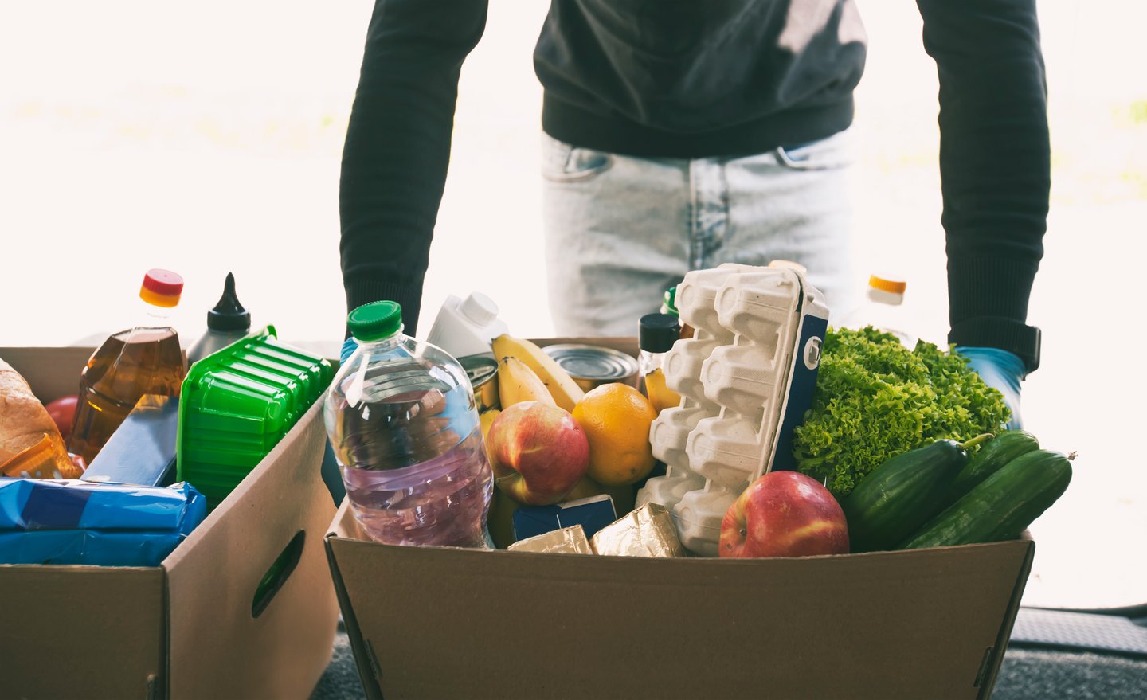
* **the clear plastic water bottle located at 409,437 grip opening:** 97mm
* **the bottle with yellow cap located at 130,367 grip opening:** 71mm
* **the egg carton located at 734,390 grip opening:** 97mm
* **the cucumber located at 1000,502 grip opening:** 38mm
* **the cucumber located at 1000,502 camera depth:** 724mm
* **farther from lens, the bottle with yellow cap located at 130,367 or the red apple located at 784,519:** the bottle with yellow cap
